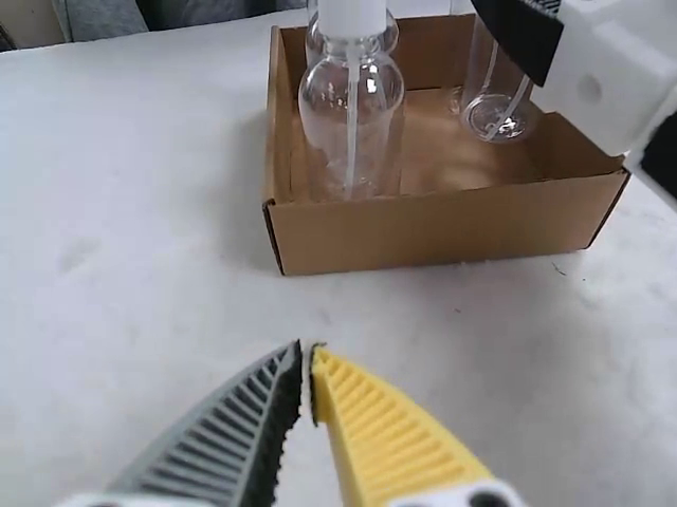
What is the depth value of the box located at (423,226)? Give it in millimetres. Just the number. -> 239
What is the depth value of the surface at (253,133)? Give it in millimetres. Just the number. -> 348
What is the depth value of the surface at (606,344)? Give it in millimetres. Just the number. -> 230
What is the depth value of the surface at (60,171)? Give it in millimetres. Just the number. -> 325
What is the depth value of the surface at (134,148)? Give it in millimetres. Just the number. -> 338
